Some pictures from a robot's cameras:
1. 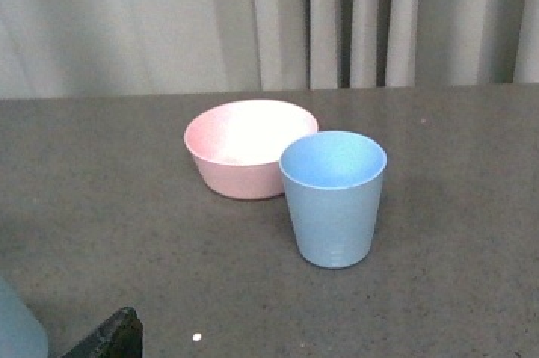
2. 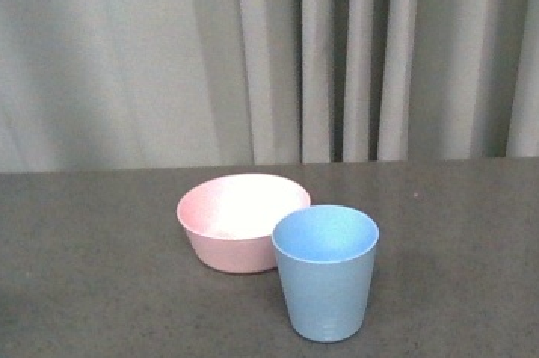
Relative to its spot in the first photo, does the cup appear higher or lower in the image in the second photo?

lower

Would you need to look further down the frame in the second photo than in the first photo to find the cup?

yes

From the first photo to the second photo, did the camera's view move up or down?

up

